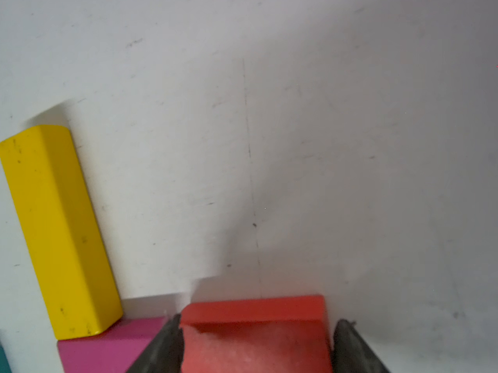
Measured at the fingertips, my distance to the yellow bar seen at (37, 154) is 4.6 inches.
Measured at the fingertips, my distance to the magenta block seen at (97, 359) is 3.2 inches.
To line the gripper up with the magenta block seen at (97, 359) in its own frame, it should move 2.9 inches to the left and 1.2 inches down.
